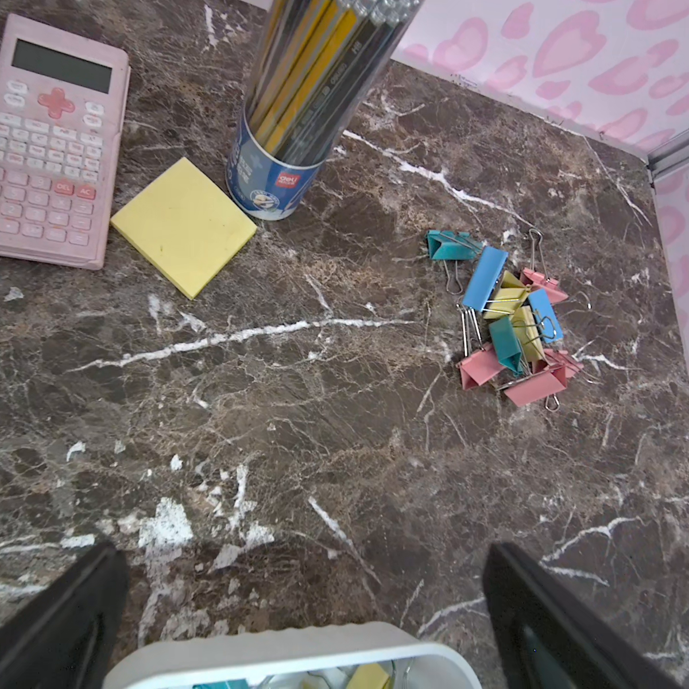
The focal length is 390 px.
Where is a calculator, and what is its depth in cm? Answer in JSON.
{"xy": [40, 175], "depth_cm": 25.4}
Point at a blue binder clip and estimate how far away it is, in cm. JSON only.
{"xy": [450, 245], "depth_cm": 36.8}
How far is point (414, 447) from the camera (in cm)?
33.2
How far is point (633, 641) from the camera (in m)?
0.379
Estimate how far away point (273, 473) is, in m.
0.285
